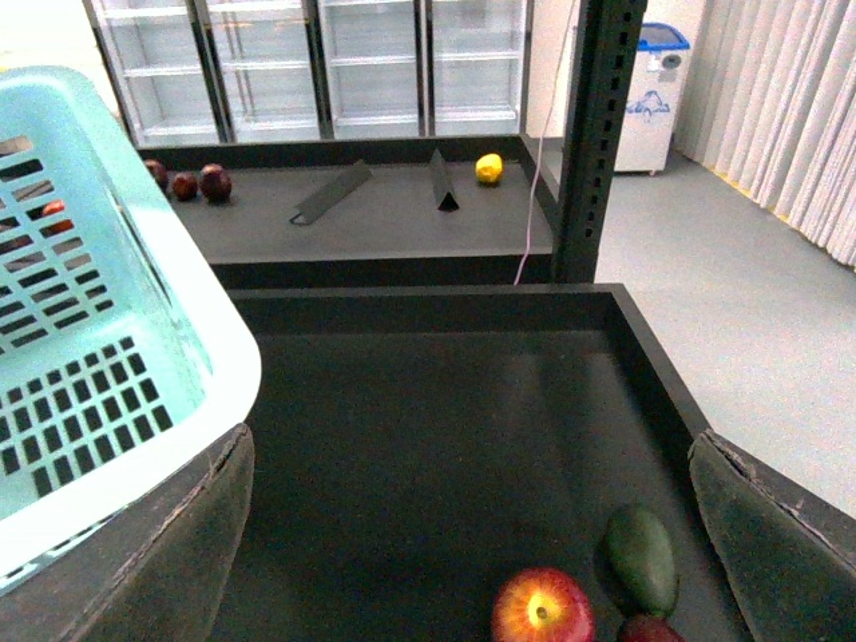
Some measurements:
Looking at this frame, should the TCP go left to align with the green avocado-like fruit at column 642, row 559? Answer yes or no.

No

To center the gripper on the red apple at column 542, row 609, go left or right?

right

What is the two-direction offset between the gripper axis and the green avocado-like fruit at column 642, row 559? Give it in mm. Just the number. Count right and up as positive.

176, -332

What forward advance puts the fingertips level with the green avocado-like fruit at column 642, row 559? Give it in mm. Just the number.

219

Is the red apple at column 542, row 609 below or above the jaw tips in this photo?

Below

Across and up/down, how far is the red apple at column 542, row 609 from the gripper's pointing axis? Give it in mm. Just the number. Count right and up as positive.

78, -316

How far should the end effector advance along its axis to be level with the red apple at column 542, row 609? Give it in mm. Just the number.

165

